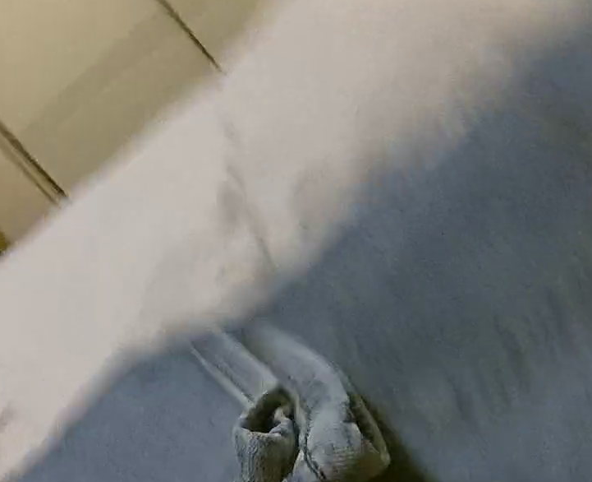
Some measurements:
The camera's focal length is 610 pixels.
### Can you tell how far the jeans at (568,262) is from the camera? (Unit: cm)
16.5 centimeters

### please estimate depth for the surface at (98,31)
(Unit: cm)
217.5 centimeters

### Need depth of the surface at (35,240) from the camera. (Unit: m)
1.213 meters

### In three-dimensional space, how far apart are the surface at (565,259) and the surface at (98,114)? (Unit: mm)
2322 millimeters

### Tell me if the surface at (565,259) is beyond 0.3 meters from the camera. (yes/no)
no

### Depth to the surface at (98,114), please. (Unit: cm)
227.8 centimeters

